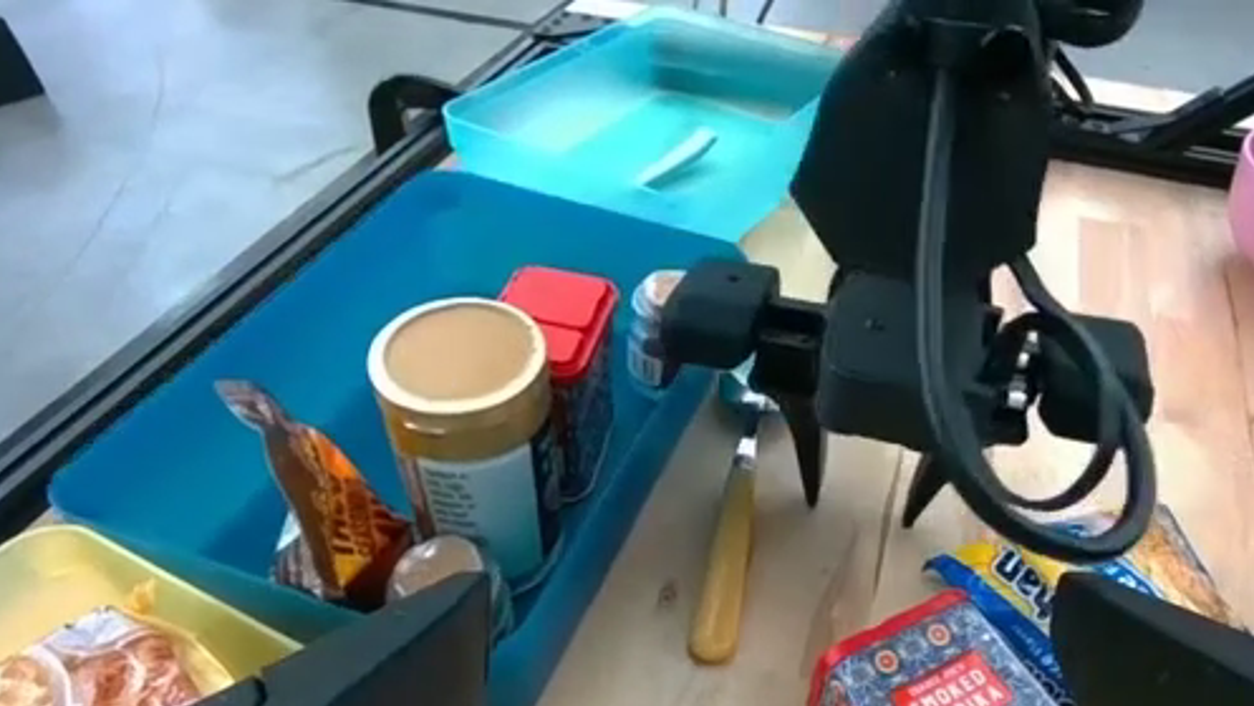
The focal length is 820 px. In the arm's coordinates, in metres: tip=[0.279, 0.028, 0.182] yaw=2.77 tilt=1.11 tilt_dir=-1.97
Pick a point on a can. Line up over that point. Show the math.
Can: pixel (460, 404)
Where the gripper would land: below the picture
Error right in the picture: about -0.085 m
Error up in the picture: about 0.129 m
Picture right, in the arm's axes = (cos(yaw), sin(yaw)) = (cos(2.77), sin(2.77)) = (-0.932, 0.363)
Picture up, in the arm's axes = (-sin(yaw), cos(yaw)) = (-0.363, -0.932)
Move = error right * picture right + error up * picture up = -0.085 * (-0.932, 0.363) + 0.129 * (-0.363, -0.932) = (0.032, -0.151) m
Goal = tip + move = (0.279, 0.028) + (0.032, -0.151) = (0.311, -0.123) m
Distance to move = sqrt(0.032^2 + (-0.151)^2) = 0.154 m
Lined up already (within 0.02 m)? 0.154 >= 0.02, so no
